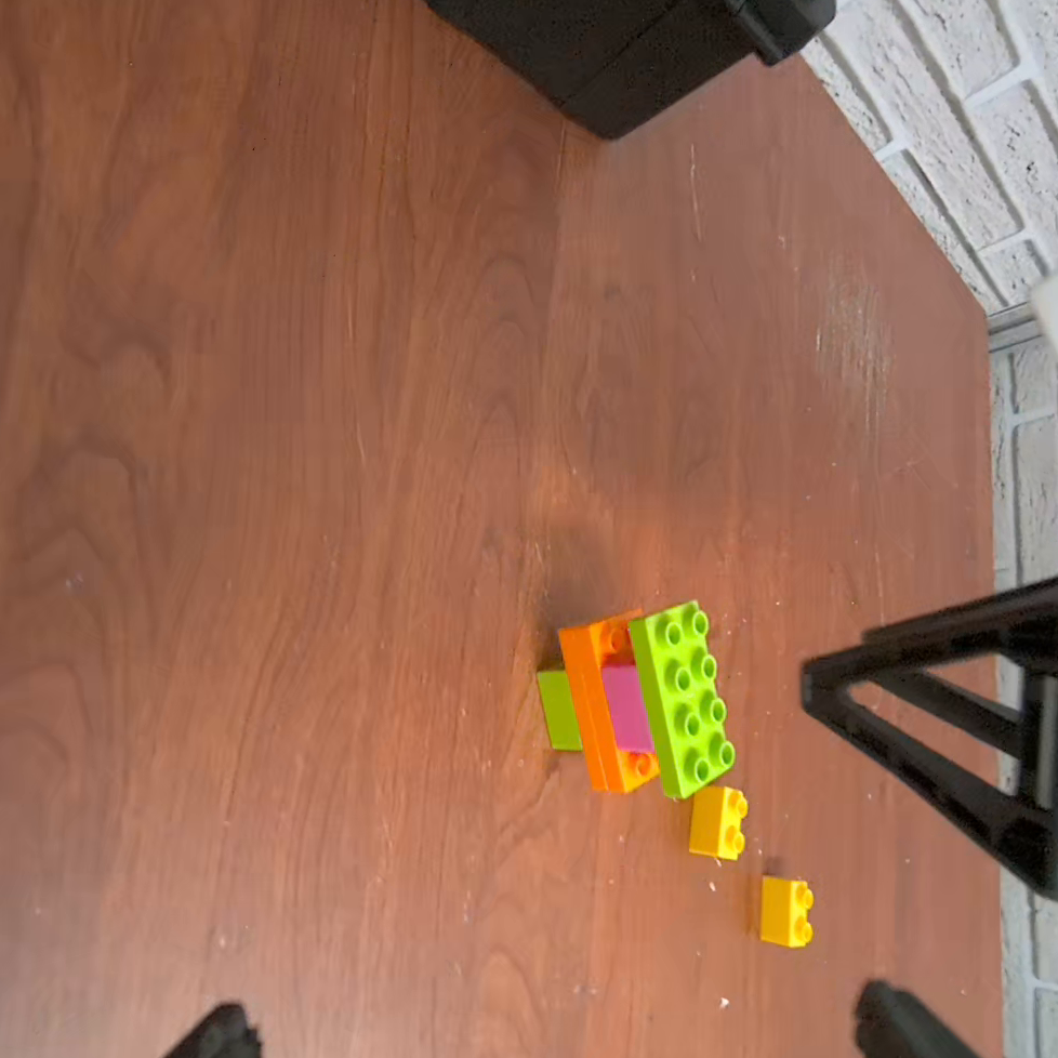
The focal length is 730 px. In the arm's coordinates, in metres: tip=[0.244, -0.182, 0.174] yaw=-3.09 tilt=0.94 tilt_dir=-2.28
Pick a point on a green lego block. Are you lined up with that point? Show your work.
Green lego block: at (675, 665)
Spot straight below the gripper: (183, 857)
Gap right in the picture ≈ 0.145 m
Gap up in the picture ≈ 0.056 m
Picture right, in the arm's axes = (cos(yaw), sin(yaw)) = (cos(-3.09), sin(-3.09)) = (-0.999, -0.052)
Picture up, in the arm's axes = (-sin(yaw), cos(yaw)) = (0.052, -0.999)
Move = gap right * picture right + gap up * picture up = 0.145 * (-0.999, -0.052) + 0.056 * (0.052, -0.999) = (-0.142, -0.063) m
Goal = tip + move = (0.244, -0.182) + (-0.142, -0.063) = (0.102, -0.245) m
Distance to move = sqrt((-0.142)^2 + (-0.063)^2) = 0.155 m
Lined up (within 0.02 m)? 0.155 >= 0.02, so no
